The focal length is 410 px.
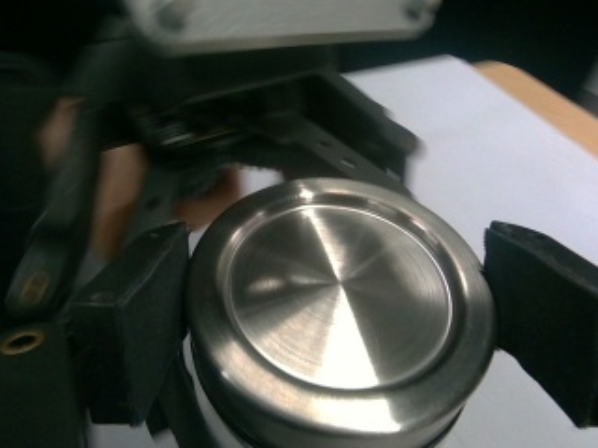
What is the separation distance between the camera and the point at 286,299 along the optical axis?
8.1 centimetres

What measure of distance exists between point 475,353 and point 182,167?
91 mm

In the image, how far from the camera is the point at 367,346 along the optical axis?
0.08m

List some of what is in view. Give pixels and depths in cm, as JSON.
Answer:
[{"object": "lid", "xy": [339, 303], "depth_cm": 8.1}]

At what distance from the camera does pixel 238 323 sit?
77 mm

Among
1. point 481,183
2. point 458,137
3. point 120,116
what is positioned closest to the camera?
point 120,116

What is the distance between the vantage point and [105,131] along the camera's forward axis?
0.372ft

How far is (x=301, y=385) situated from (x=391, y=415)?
0.02 m

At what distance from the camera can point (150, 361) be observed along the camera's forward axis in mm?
70

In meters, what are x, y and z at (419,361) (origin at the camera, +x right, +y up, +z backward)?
(0.022, -0.025, -0.075)

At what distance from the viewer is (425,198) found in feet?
1.24

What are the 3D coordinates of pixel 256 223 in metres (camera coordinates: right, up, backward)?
(-0.009, 0.000, -0.091)

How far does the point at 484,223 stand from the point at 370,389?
12.85 inches

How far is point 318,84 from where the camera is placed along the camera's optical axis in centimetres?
14.2

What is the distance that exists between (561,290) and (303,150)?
3.23 inches

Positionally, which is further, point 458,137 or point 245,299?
point 458,137

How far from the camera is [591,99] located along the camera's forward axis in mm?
1851

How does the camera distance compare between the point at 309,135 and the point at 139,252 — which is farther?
the point at 309,135
